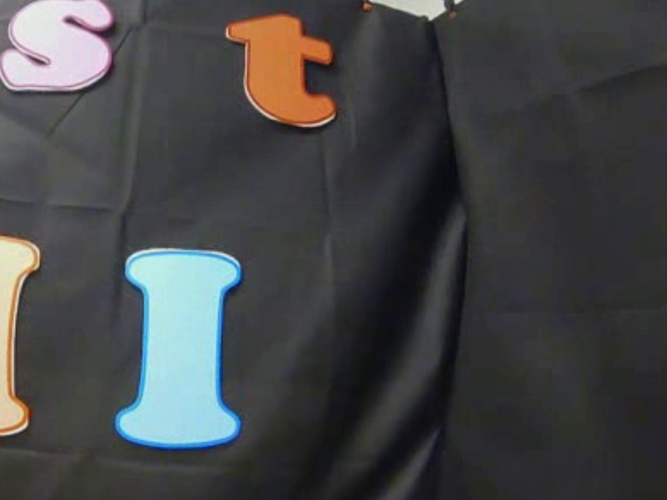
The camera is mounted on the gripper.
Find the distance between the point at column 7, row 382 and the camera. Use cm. About 60.1 centimeters from the camera.
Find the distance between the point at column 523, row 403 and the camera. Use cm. About 79.6 centimeters from the camera.
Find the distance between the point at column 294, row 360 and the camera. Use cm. About 78.9 centimeters from the camera.
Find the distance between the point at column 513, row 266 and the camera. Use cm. About 89.0 centimeters from the camera.
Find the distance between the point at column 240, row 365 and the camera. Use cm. About 76.2 centimeters from the camera.
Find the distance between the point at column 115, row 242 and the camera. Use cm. About 73.4 centimeters from the camera.
